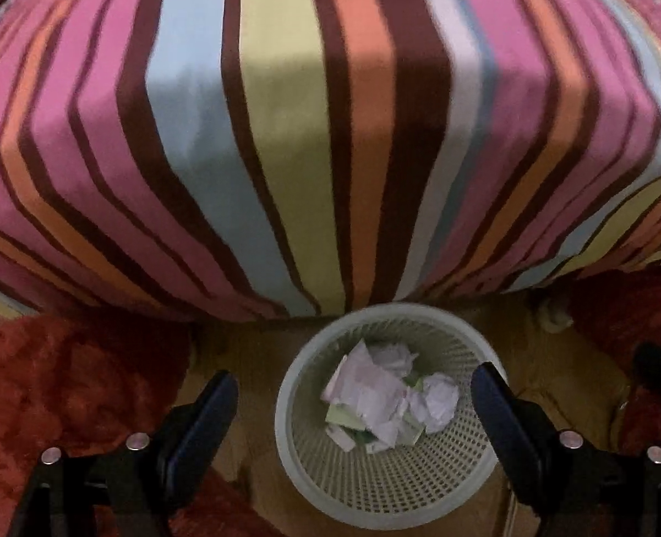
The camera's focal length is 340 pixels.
Query: closer one? the point at (x=605, y=132) / the waste basket at (x=427, y=470)
[a] the waste basket at (x=427, y=470)
[b] the point at (x=605, y=132)
Result: [b]
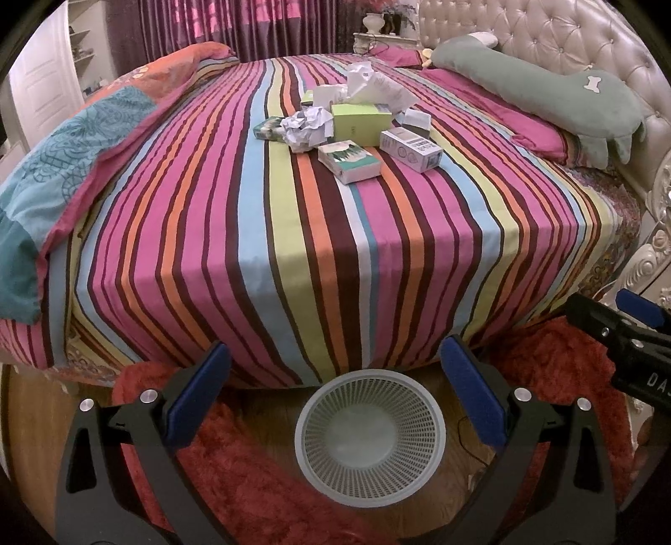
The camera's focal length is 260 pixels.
Query: closer one? the green box at (x=361, y=124) / the point at (x=392, y=247)
[a] the point at (x=392, y=247)
[b] the green box at (x=361, y=124)
Result: [a]
